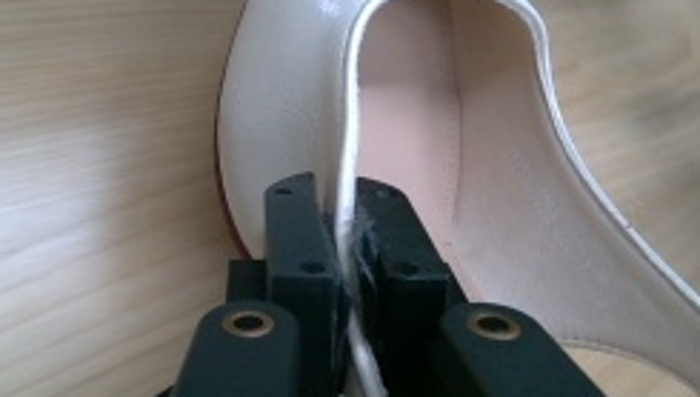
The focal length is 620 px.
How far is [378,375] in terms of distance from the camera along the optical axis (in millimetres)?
86

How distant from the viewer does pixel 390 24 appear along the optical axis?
18.4cm

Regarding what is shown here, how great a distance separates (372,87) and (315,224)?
3.93 inches

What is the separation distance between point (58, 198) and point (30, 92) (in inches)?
1.12

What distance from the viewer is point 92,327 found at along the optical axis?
5.48 inches

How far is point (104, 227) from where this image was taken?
14.9 cm

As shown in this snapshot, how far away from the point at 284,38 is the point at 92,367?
0.086 metres

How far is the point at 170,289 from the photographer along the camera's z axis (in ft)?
0.506

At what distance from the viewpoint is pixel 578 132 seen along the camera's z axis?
29.4 cm

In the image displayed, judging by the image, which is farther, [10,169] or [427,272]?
[10,169]

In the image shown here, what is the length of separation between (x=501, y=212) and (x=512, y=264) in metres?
0.015

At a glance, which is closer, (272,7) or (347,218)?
(347,218)

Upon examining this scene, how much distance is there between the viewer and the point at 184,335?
0.501 ft

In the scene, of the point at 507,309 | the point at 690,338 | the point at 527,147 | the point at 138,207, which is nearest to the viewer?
the point at 507,309

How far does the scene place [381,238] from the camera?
92mm

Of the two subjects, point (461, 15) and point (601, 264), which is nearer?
point (601, 264)

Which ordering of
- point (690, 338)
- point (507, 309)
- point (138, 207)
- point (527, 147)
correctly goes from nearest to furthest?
point (507, 309)
point (690, 338)
point (138, 207)
point (527, 147)

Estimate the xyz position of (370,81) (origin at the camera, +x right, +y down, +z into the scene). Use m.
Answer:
(0.005, -0.034, 0.186)

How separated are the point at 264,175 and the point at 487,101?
80 millimetres

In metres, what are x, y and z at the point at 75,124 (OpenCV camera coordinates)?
(-0.071, -0.019, 0.153)

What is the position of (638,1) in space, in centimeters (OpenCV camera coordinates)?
(16.1, -11.1, 37.8)

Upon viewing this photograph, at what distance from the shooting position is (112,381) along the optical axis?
138 mm
